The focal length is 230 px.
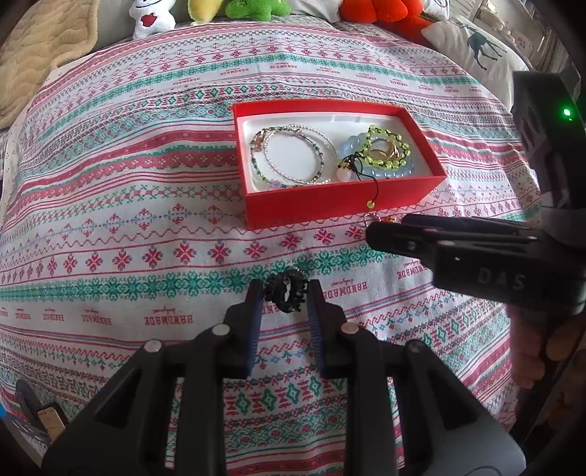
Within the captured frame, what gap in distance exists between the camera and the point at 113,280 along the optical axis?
13.7 centimetres

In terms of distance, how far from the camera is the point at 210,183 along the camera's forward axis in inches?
7.77

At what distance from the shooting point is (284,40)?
27.7cm

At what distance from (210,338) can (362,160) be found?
0.162 metres

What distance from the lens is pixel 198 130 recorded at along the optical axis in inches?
8.11

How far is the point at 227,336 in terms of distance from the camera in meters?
0.074

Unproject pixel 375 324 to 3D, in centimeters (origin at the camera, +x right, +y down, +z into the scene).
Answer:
(7.5, 7.6, 16.1)

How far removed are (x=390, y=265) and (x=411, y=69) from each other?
42.0cm

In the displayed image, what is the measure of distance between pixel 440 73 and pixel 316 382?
566 millimetres

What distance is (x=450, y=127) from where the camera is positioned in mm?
288

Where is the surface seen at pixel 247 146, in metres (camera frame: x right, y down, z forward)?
(-0.028, -0.065, 0.165)

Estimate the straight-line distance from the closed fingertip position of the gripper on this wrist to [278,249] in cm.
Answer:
5.1

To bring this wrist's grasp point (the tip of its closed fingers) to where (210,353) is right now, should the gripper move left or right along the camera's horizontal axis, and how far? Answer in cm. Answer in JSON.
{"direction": "left", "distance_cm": 2.4}

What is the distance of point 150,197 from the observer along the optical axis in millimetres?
165

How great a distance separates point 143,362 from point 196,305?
9.4 cm

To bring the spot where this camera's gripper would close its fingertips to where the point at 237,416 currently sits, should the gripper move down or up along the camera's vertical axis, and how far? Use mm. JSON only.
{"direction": "down", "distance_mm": 92}

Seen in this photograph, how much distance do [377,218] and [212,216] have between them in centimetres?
14.7

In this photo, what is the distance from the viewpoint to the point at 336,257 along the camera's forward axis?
17.7 centimetres

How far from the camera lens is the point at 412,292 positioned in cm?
17.2

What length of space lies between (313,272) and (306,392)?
0.306ft

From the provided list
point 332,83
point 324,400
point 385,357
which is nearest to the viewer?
point 385,357

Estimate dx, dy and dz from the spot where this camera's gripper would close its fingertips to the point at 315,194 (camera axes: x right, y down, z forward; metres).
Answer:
(0.022, -0.059, 0.020)

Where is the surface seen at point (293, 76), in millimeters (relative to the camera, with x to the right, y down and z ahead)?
(13, -215, 261)

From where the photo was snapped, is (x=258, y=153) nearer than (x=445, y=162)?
Yes

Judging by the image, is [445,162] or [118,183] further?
[445,162]

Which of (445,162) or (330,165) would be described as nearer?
(330,165)

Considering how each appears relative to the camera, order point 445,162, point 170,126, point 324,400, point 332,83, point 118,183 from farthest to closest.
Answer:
point 332,83 → point 445,162 → point 170,126 → point 118,183 → point 324,400
